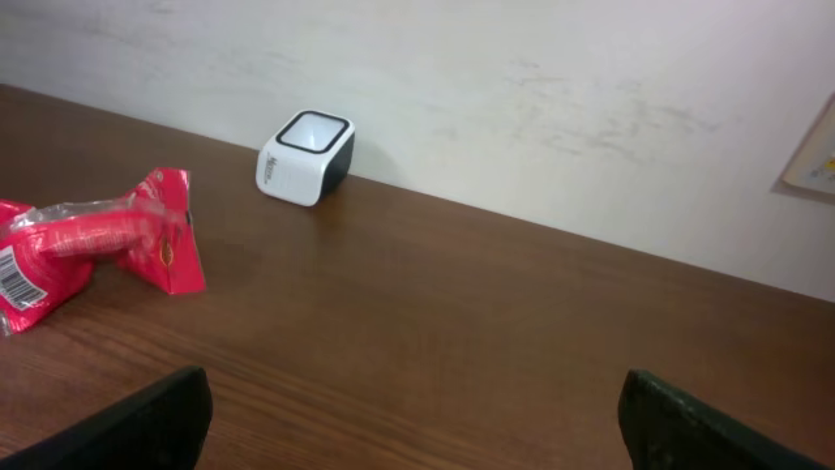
Range to the packet?
A) 0.48 m
B) 0.31 m
Answer: B) 0.31 m
The packet, left or right of the fingertips, and how much?
A) right 0.21 m
B) left 0.21 m
Answer: B) left 0.21 m
